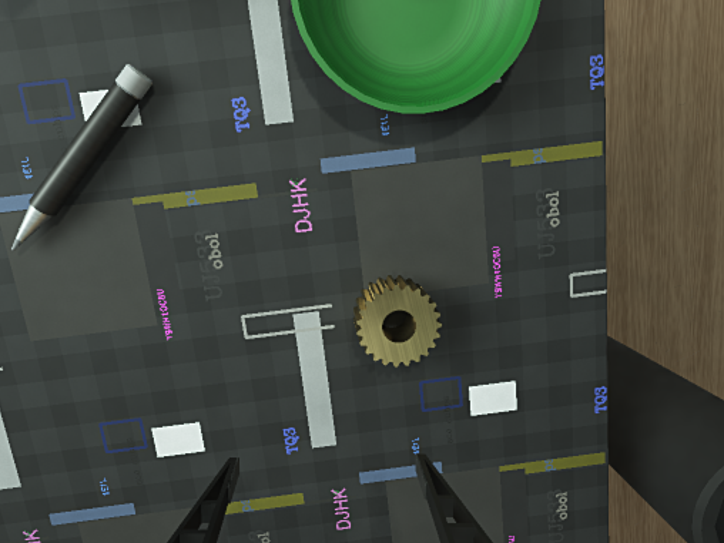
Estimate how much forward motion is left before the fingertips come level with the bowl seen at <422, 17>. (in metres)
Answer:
0.088 metres or so.
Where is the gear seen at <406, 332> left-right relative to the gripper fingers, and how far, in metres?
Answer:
Close to 0.042 metres to the right.
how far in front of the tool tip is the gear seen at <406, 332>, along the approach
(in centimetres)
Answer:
About 8.1 centimetres along the axis.
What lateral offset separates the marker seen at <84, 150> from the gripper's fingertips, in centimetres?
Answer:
Something like 11.5 centimetres to the left.
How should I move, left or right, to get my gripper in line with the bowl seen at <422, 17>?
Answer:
Hmm, right.
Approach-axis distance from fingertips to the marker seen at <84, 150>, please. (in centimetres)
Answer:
Roughly 7.9 centimetres.
